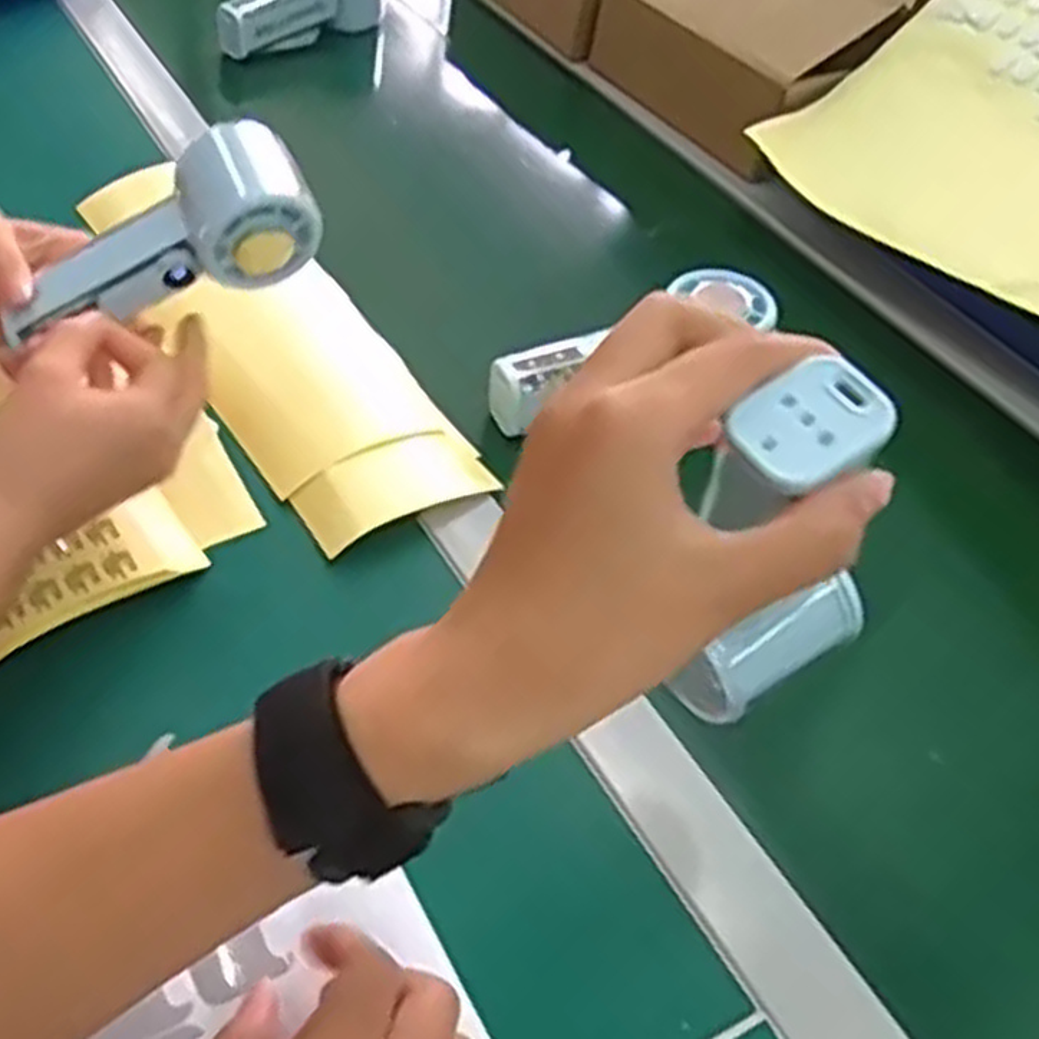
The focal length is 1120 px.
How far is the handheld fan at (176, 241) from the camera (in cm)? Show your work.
Edge pixels: (12, 348), (269, 127)
Physical size ≈ 15.9 cm
Size in the image = √((269 − 12)² + (348 − 127)²) = 339 px
Depth = focal length × physical size / size in the image = 1120 × 15.9 / 339 = 52.5 cm
